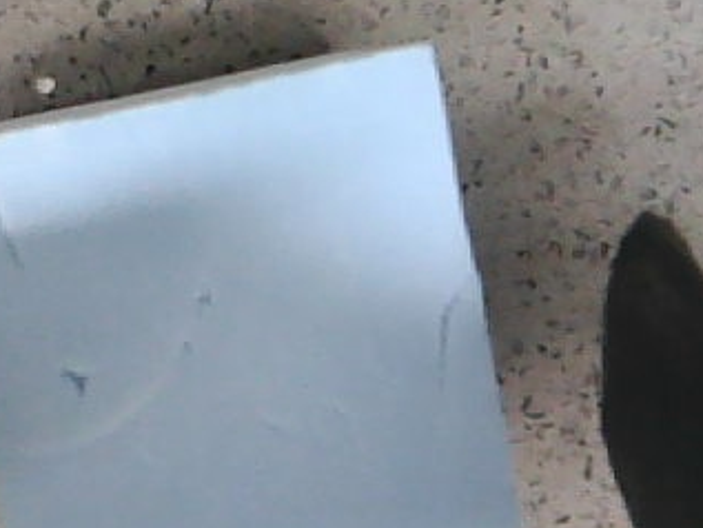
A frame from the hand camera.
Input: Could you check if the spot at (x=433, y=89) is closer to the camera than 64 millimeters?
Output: no
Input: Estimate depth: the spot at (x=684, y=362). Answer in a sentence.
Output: The range from the camera to the spot at (x=684, y=362) is 99 millimeters.
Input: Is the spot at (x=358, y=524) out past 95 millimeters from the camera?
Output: yes
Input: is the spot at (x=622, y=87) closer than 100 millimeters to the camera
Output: no
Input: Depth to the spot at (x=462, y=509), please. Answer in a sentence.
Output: The picture puts the spot at (x=462, y=509) at a depth of 131 millimeters.
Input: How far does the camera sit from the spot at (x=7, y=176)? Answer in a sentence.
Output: The estimated depth of the spot at (x=7, y=176) from the camera is 115 millimeters.
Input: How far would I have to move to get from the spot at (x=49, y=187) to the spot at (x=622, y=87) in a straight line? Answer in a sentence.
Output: The spot at (x=49, y=187) and the spot at (x=622, y=87) sit about 110 millimeters from each other.
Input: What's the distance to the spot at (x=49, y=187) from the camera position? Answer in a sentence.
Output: The camera is separated from the spot at (x=49, y=187) by 116 millimeters.
